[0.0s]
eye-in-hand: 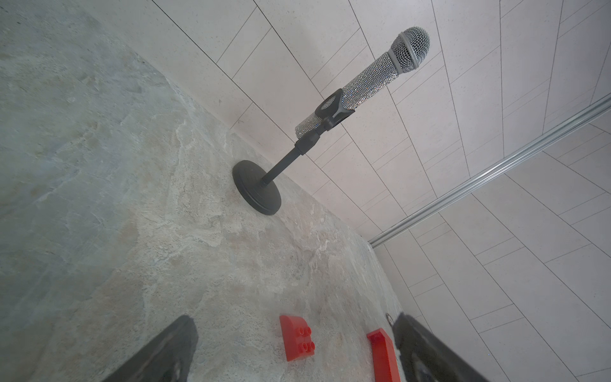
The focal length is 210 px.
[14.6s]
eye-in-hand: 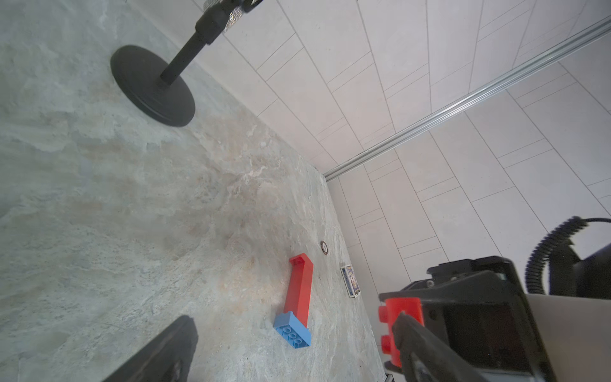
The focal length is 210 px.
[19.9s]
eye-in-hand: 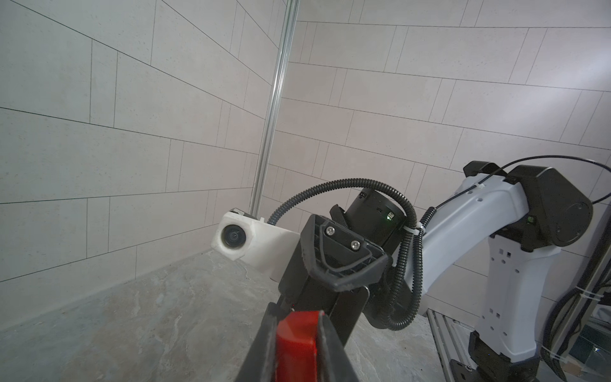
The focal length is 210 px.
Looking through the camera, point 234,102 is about 61.3 cm away.
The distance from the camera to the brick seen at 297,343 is 6.6 cm.
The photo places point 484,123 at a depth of 58.4 cm.
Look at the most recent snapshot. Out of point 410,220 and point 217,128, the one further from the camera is point 217,128.
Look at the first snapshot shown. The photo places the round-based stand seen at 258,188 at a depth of 37.0 cm.
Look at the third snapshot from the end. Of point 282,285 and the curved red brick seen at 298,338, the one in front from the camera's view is the curved red brick seen at 298,338.
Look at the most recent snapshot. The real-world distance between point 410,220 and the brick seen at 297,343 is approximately 17.9 cm.
